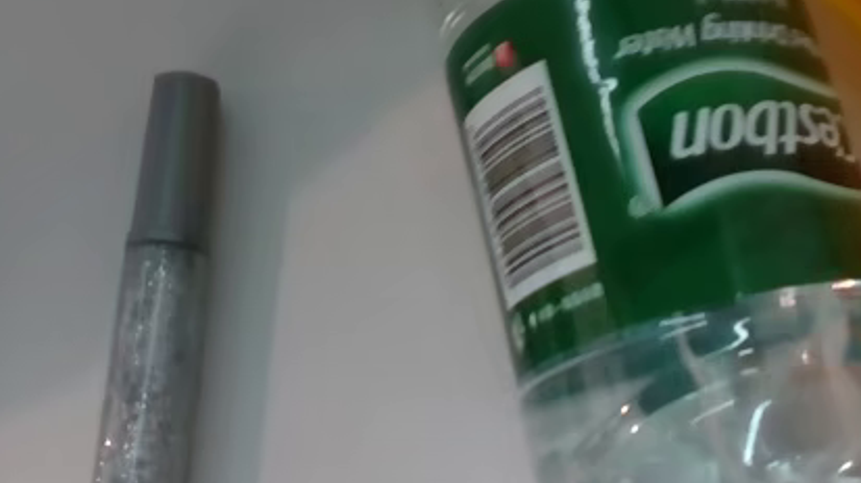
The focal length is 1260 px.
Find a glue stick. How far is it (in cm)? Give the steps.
Position in the image: (140, 421)
Opposite edges: (104, 399), (197, 412)
Size in pixels = √((197 − 104)² + (412 − 399)²) = 94 px
Physical size ≈ 1.5 cm
Depth = focal length × physical size / size in pixels = 1260 × 1.5 / 94 = 20.1 cm
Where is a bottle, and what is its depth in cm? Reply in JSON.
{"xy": [714, 273], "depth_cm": 16.8}
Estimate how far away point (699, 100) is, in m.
0.175
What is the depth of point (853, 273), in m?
0.173
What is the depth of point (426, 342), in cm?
22.4
